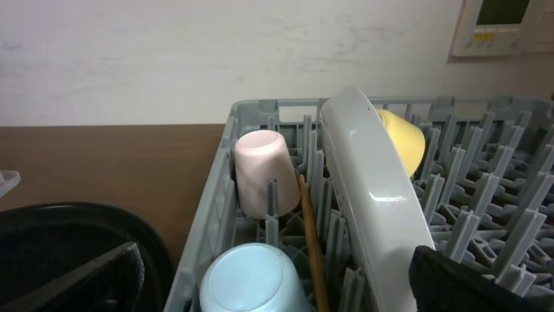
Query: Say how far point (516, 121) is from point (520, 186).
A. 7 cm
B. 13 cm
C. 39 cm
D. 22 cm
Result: B
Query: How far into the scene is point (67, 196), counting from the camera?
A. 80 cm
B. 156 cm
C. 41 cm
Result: C
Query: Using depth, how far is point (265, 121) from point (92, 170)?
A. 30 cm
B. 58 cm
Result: A
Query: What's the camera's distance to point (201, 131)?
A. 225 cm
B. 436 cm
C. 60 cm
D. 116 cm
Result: C
